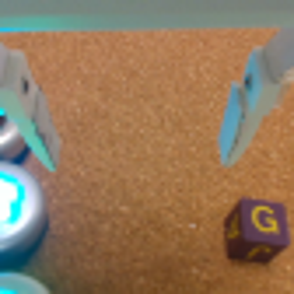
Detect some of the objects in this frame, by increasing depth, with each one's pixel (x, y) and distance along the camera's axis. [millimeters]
silver metal can: [22, 204]; 234 mm
purple letter cube: [257, 229]; 257 mm
silver metal can: [12, 141]; 268 mm

